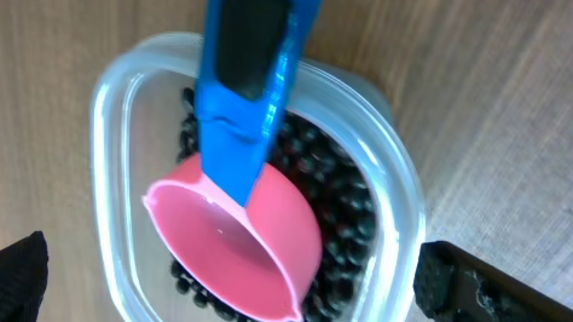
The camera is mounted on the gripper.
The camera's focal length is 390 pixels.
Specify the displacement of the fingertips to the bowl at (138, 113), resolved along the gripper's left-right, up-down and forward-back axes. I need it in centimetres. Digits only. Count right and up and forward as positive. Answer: (-3.9, 0.9, 6.6)
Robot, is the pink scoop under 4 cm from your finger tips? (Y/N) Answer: N
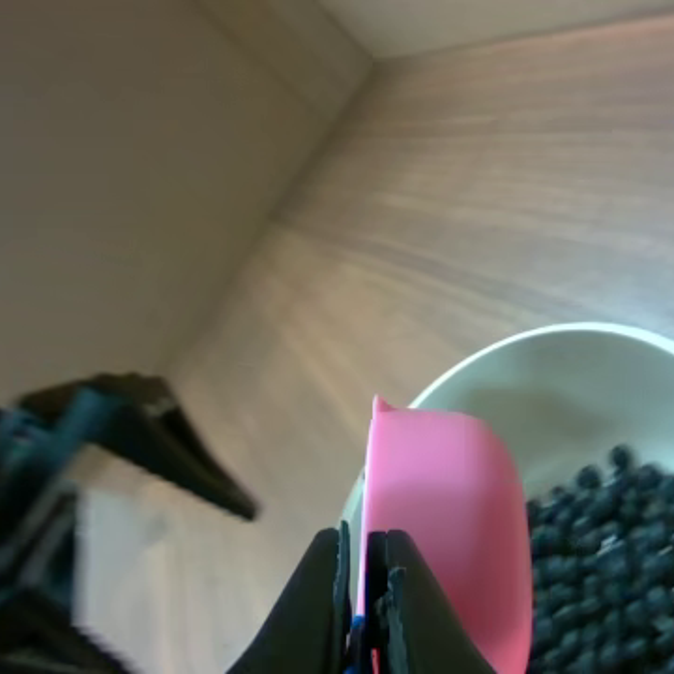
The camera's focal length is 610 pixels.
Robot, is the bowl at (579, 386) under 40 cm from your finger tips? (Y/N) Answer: Y
